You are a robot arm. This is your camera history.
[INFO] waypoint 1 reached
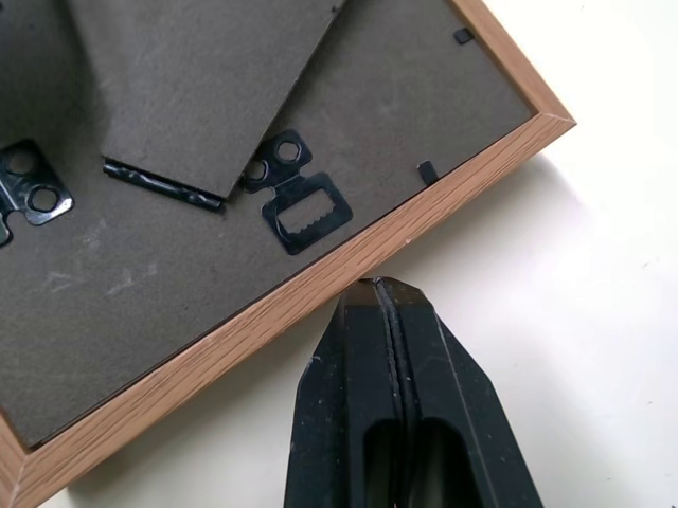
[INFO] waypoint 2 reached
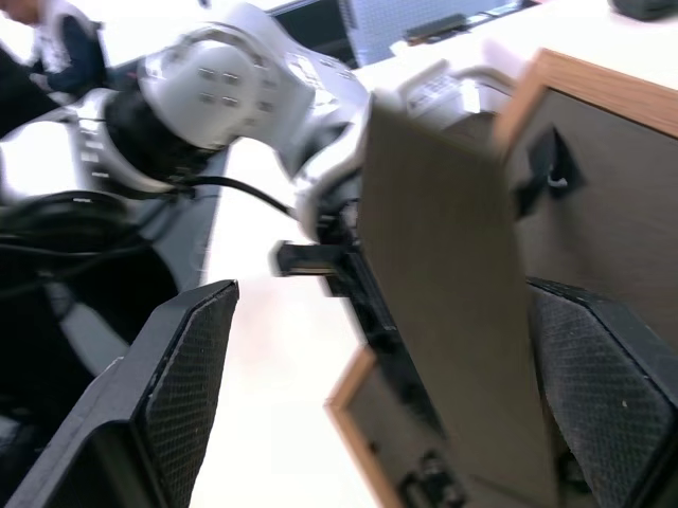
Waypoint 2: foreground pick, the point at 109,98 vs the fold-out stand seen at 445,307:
the fold-out stand seen at 445,307
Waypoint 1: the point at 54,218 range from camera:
10.9 centimeters
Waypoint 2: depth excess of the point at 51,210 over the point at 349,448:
5.6 centimeters
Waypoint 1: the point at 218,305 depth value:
10.9 centimeters
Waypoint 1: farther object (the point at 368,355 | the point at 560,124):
the point at 560,124
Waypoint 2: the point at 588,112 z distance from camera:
11.4 centimeters
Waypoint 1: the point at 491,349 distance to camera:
13.5 centimeters
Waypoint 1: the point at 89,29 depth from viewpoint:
11.5 centimeters
